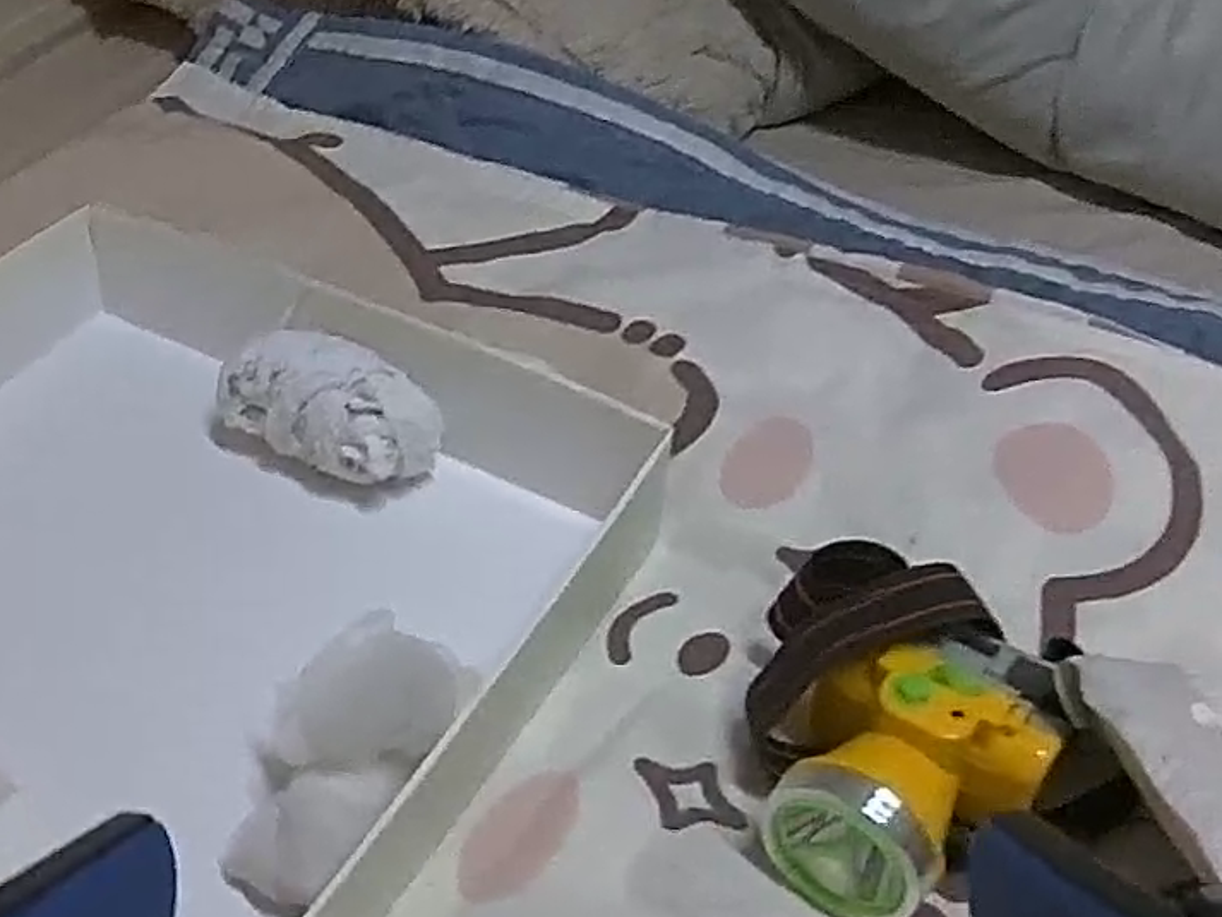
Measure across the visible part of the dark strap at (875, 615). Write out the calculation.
Actual size ≈ 6.9 cm
Edge pixels: (746, 696), (953, 568)
Size in the image = sqrt((953 - 746)^2 + (696 - 568)^2) = 243 px
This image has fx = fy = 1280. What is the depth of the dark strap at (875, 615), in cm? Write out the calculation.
Distance from the camera = focal length * actual size / size in the image = 1280 * 6.9 / 243 = 36.3 cm
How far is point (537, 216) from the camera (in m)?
0.550
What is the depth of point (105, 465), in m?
0.450
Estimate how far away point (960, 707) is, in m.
0.326
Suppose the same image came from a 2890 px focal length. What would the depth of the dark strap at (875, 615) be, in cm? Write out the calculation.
Distance from the camera = focal length * actual size / size in the image = 2890 * 6.9 / 243 = 82.1 cm
